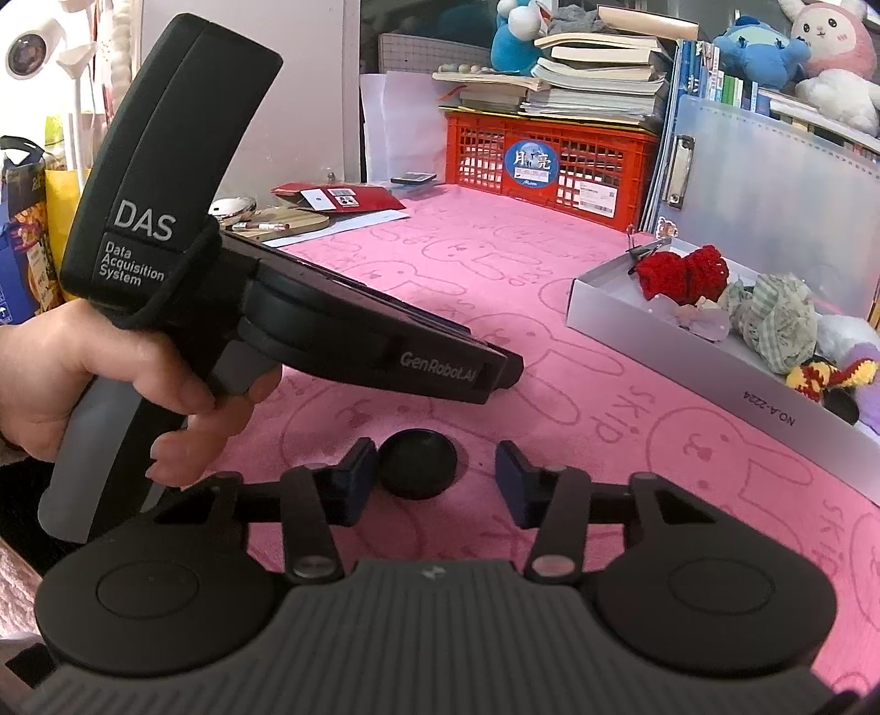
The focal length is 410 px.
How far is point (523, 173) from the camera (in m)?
0.602
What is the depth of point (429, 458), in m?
0.148
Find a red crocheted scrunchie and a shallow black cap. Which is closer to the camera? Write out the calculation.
Red crocheted scrunchie: pixel (694, 276), depth ≈ 28.1 cm
Shallow black cap: pixel (417, 460), depth ≈ 14.7 cm
Compare the depths: 14.7 < 28.1
Closer: shallow black cap
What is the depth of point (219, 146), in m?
0.078
